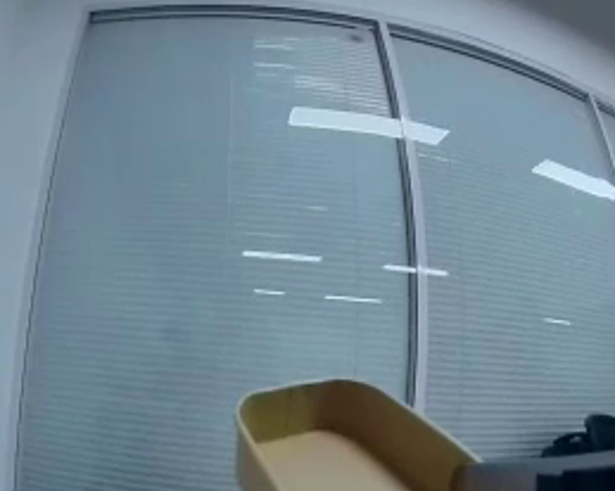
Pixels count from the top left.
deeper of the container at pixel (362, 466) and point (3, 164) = Point (3, 164).
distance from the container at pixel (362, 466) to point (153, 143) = 37.3 inches.
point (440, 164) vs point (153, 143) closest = Point (153, 143).
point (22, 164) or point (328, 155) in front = Point (22, 164).
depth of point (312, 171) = 40.9 inches.
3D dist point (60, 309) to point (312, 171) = 30.1 inches.
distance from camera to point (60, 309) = 28.4 inches.
